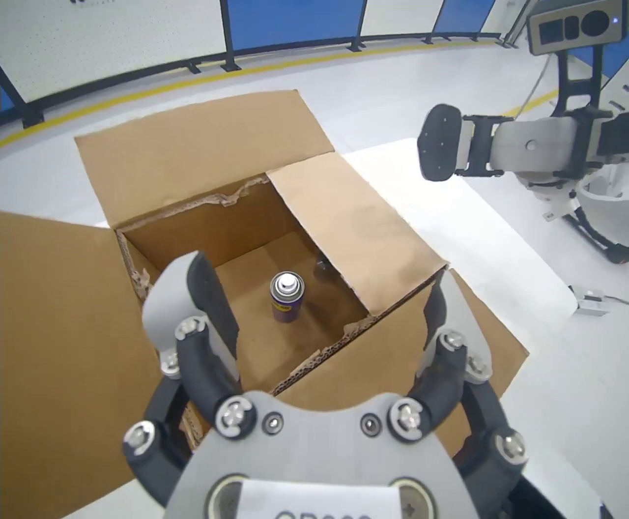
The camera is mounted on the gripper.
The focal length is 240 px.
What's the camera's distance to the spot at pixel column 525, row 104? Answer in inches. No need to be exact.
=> It's 87 inches away.
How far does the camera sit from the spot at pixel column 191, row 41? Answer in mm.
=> Estimated at 1688 millimetres.
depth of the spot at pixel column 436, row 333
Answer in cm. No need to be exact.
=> I'd say 9 centimetres.
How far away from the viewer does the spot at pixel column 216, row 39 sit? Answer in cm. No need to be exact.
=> 176 centimetres, roughly.
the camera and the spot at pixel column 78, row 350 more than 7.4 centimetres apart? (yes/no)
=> yes
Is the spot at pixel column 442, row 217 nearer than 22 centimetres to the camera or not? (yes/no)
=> no
